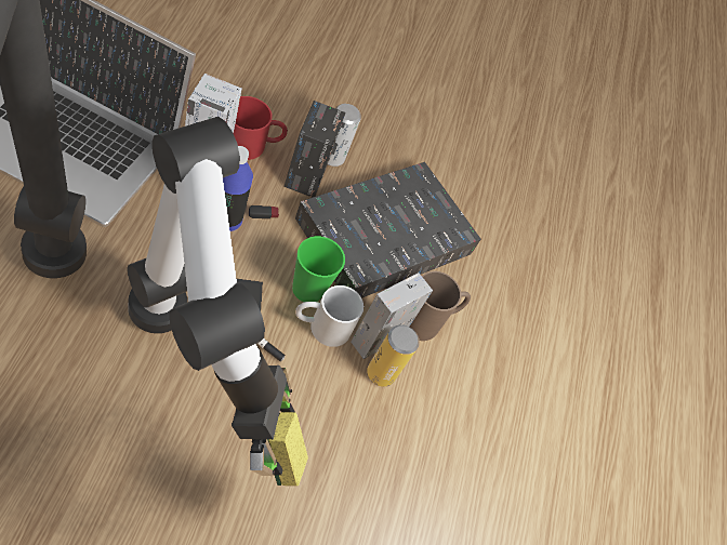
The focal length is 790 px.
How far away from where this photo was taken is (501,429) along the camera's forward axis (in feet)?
4.56

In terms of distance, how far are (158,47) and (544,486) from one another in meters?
1.01

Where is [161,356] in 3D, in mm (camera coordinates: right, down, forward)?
(-331, 137, 1292)

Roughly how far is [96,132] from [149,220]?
8.40 inches

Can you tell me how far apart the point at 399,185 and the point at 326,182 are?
0.488 ft

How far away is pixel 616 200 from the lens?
5.849ft

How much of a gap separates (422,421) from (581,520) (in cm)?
31.0

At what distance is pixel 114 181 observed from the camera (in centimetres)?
143.7

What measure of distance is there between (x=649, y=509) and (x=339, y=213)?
75.6 cm

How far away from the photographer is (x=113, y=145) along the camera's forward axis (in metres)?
1.48

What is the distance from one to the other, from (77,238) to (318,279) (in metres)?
0.41

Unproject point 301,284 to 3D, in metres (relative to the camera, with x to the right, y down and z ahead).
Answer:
(-0.108, 0.022, 1.375)

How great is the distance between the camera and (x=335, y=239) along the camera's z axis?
144.6 centimetres

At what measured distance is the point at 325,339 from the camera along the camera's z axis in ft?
4.49

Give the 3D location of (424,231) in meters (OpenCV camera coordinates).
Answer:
(0.116, -0.077, 1.512)

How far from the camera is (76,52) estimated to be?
1458 mm

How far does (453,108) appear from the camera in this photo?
1.80 m

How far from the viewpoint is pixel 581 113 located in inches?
75.48
